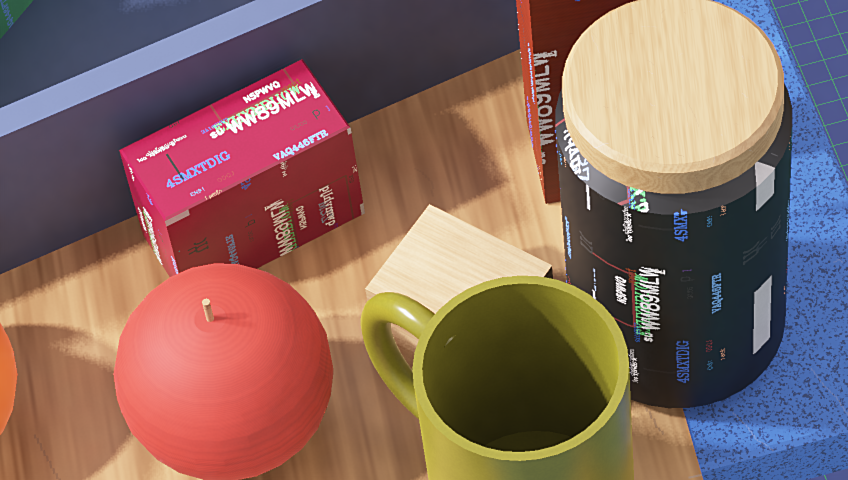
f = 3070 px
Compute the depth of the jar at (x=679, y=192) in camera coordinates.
93.9 cm
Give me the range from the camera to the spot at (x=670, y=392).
103.2 cm
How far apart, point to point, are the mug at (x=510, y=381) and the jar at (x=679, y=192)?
10.9 cm
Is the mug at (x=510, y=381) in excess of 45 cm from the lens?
Yes
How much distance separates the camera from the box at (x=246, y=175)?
104.9 cm
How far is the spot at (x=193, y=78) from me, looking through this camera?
106.4 cm
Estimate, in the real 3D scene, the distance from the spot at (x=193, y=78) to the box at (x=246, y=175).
4.2 cm
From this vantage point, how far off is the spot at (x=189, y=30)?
106.0 cm
